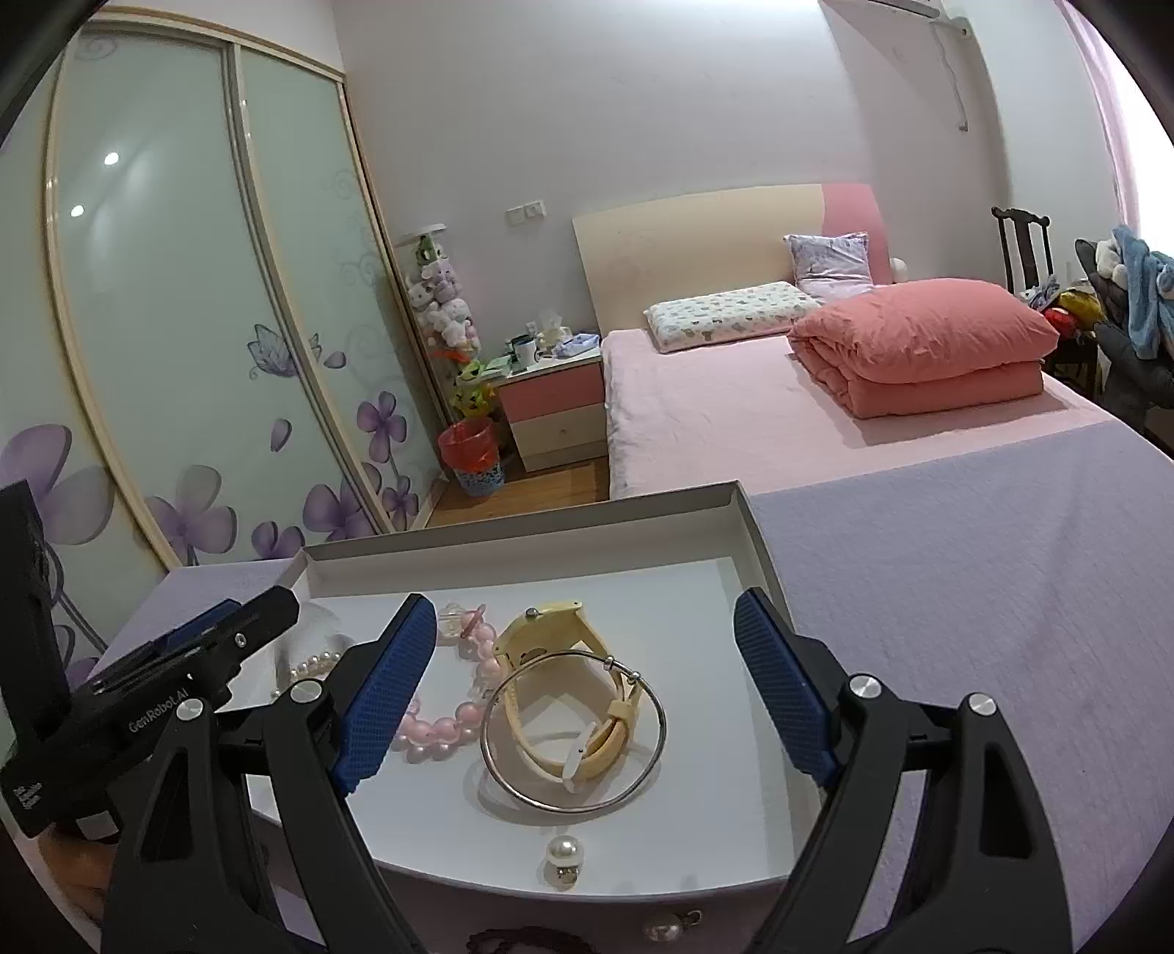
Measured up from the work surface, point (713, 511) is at 0.7 inches.
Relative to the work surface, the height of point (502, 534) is 0.9 inches.
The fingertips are 3.2 inches off the work surface.
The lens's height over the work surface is 6.8 inches.
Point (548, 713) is 0.0 inches above the work surface.
